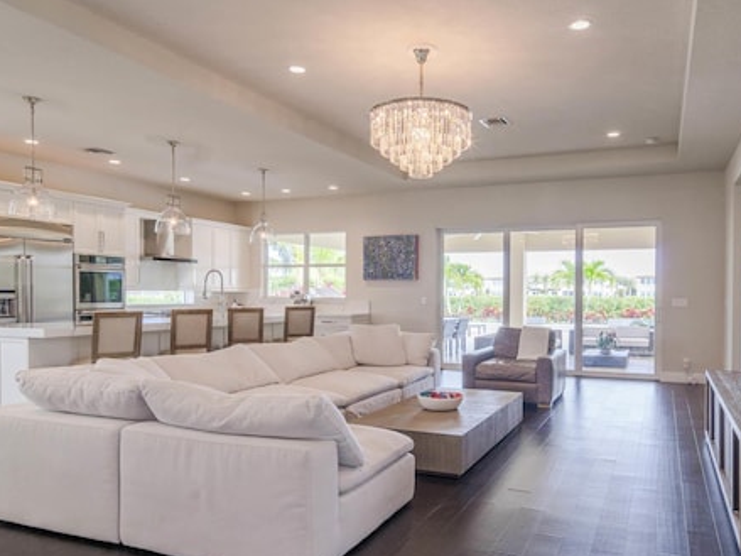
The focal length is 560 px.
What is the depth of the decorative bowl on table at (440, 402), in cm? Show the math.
Endpoints: (417, 398), (463, 398)
Real span: about 35.2 cm
Span in pixels = 463 - 417 = 46 px
Depth = focal length * real span / span in pixels = 560 * 35.2 / 46 = 428.5 cm
